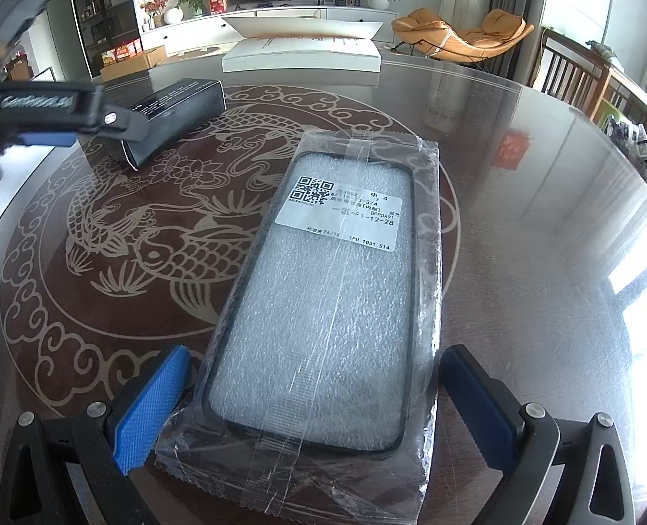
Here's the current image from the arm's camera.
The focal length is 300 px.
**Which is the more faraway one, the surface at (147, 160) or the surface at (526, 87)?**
The surface at (526, 87).

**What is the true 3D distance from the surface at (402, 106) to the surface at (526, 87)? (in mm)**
About 400 millimetres.

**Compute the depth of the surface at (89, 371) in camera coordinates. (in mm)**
About 104 millimetres.

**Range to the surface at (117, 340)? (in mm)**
About 115 millimetres.

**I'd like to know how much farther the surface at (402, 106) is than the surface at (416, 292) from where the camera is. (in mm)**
About 143 millimetres.

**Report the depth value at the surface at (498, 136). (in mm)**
About 243 millimetres.

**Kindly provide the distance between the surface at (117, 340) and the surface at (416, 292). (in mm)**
About 140 millimetres.

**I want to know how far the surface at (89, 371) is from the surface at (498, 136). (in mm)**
About 370 millimetres.

